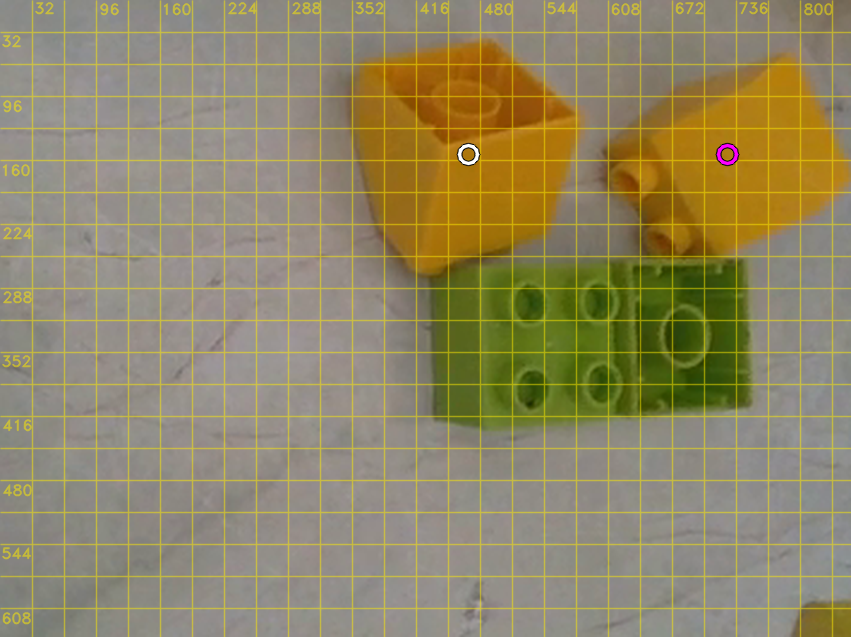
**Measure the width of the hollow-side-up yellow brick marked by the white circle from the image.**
Edge to edge, the hollow-side-up yellow brick marked by the white circle spans 42 mm.

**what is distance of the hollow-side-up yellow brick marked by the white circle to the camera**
In camera coordinates, the hollow-side-up yellow brick marked by the white circle has a depth of 165 mm.

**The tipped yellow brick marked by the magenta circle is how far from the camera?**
The camera is separated from the tipped yellow brick marked by the magenta circle by 194 mm.

